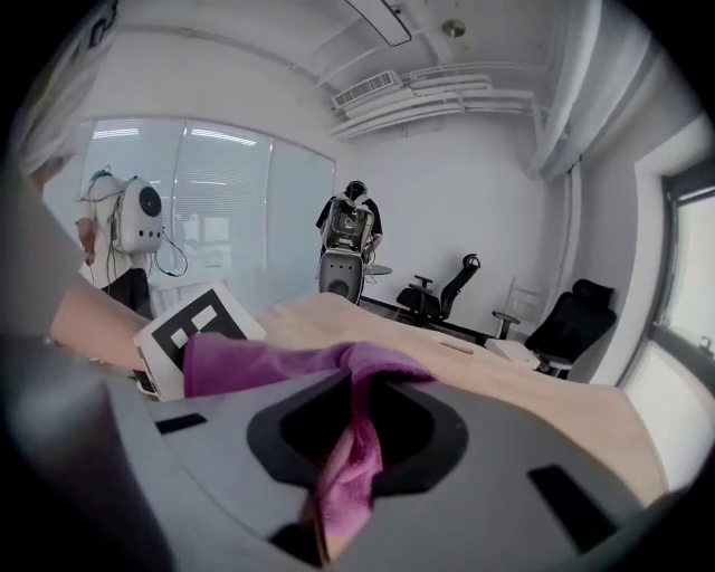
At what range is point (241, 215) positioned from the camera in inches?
68.86

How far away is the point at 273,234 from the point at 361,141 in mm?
2246

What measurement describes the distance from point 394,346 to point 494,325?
6.466 feet

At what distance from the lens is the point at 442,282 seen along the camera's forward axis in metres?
2.057

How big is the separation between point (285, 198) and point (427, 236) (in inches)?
79.37

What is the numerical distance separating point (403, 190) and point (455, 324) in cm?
198.1

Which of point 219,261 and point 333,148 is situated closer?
point 219,261

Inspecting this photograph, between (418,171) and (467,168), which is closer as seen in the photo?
(467,168)

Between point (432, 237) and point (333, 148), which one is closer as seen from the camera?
point (432, 237)

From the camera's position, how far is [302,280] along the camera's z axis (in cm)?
262.3

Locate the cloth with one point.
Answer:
(349, 441)

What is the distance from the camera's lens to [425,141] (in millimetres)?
1855

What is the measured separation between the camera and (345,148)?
2.494m

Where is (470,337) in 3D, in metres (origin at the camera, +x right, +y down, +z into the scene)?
(1.385, 0.641, 1.851)

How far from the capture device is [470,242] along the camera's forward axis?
5.852 feet

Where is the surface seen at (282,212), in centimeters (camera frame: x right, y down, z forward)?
(-109.1, -103.3, 211.4)

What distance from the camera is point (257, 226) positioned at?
1926mm

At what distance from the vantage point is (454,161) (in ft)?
5.590
